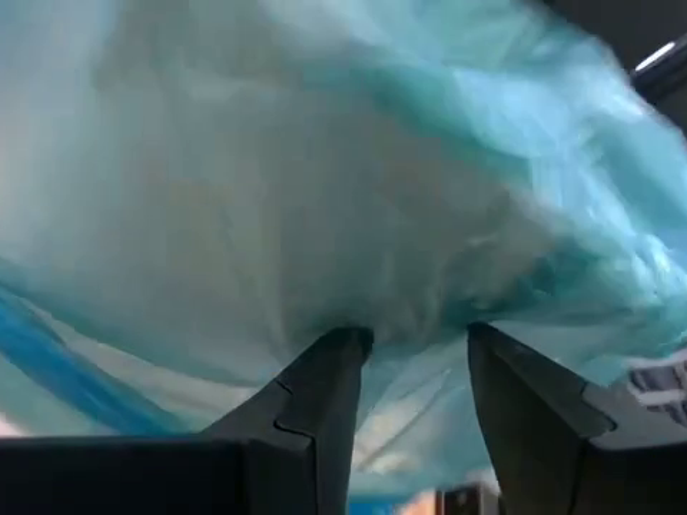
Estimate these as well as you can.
Question: depth from camera for pixel (633, 283)
(Unit: centimetres) Number only.
Answer: 9.2

Question: I want to know how far pixel (292, 371) is from the camera. (Unit: centimetres) Number only.
Answer: 7.7

Question: Straight-line distance, pixel (17, 472) to pixel (307, 485), in centimetres? Number only.
Answer: 3.1

Question: Between pixel (534, 391) and pixel (359, 253), how far is it, in centimetres? Number only.
Answer: 4.6

Question: How far away from the viewer does pixel (351, 369) sit, in centimetres? Number only.
Answer: 8.7

